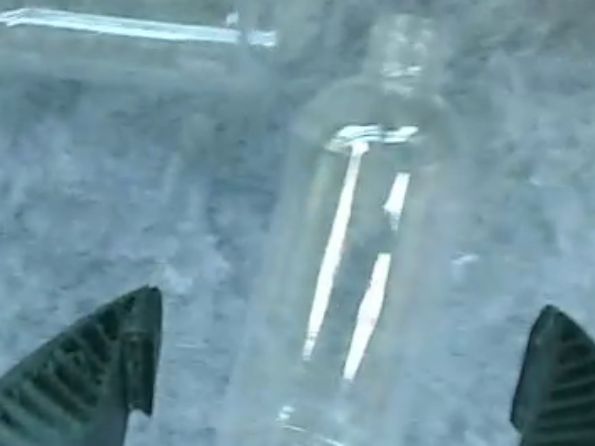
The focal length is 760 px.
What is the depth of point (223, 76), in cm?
20.6
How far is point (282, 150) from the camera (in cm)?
20.2
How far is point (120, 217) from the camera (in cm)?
21.7
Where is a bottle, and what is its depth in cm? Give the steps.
Pixel: (343, 313)
Endpoints: (268, 239), (439, 281)
Span in pixels = √((439 − 268)² + (281 − 239)²) = 176 px
True span ≈ 4.5 cm
Distance = focal length × true span ÷ span in pixels = 760 × 4.5 ÷ 176 = 19.4 cm
